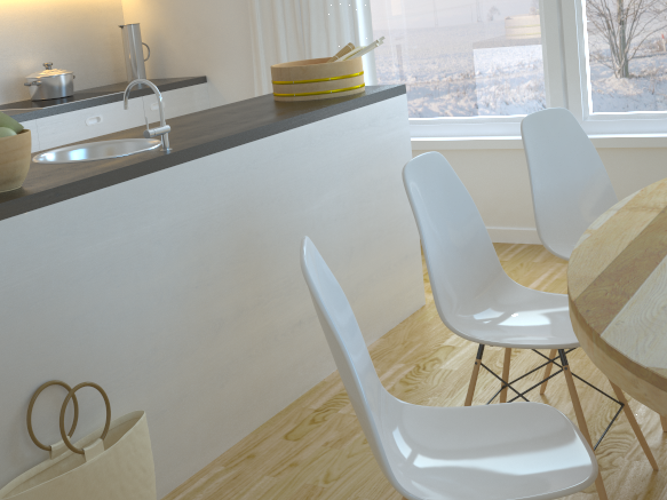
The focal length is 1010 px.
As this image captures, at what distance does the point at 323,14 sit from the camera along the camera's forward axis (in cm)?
534

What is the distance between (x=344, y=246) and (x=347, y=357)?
2.04 meters

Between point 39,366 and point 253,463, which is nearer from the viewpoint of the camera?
point 39,366

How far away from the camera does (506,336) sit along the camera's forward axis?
2.62 metres

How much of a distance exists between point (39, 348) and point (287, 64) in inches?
81.6

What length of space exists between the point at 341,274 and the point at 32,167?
1.31m

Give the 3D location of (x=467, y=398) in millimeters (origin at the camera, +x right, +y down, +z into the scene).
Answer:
(340, 376, 2689)

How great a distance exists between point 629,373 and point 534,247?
11.4ft

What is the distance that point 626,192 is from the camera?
4914 millimetres

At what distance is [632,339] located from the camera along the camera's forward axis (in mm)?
1766

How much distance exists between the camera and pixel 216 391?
313 centimetres

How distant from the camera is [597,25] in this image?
4846mm

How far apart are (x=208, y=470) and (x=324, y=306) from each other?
1.46 meters

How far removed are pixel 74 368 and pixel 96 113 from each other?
2.80 m

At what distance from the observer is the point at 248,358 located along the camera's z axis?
328 centimetres

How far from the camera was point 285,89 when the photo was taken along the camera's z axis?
3976mm

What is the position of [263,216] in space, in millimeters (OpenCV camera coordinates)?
(-229, -109, 3314)

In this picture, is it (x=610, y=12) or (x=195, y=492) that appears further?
(x=610, y=12)

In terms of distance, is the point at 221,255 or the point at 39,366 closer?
the point at 39,366

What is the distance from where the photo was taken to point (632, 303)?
194 cm

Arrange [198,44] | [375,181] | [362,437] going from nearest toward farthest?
[362,437] → [375,181] → [198,44]

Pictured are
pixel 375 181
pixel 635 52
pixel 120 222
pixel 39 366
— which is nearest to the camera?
pixel 39 366

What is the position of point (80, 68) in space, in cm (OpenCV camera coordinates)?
(-149, -107, 583)
